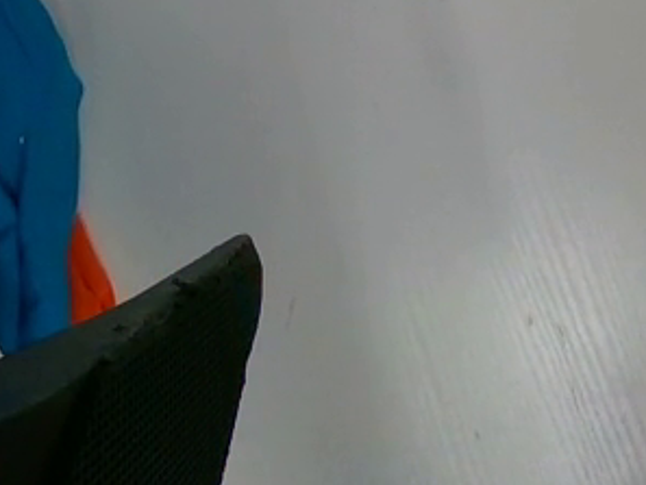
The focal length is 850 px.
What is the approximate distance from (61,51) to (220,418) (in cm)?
26.4

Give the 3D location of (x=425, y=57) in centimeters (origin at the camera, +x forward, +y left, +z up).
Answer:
(35.6, -4.3, 7.9)

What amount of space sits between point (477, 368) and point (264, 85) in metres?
0.151

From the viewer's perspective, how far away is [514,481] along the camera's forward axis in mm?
370

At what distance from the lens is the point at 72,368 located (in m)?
0.097

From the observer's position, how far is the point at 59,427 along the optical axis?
0.287ft

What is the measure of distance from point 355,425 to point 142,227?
0.405 ft

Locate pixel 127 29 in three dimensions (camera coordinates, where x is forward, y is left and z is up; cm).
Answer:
(37.1, 8.2, 9.1)

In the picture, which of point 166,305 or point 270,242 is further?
point 270,242

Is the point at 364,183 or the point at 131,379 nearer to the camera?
the point at 131,379

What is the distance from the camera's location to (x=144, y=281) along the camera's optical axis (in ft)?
1.251

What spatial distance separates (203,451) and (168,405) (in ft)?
0.055

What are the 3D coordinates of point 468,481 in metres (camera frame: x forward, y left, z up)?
(0.372, -0.063, -0.103)

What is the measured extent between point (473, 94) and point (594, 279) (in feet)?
0.313

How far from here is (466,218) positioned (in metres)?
0.361

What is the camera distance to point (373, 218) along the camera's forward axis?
0.366 metres

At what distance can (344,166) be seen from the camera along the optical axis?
14.37 inches

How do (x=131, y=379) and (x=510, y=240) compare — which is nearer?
(x=131, y=379)

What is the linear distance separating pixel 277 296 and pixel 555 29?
0.165 m

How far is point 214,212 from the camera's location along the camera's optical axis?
374 millimetres

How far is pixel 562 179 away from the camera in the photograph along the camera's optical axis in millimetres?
354
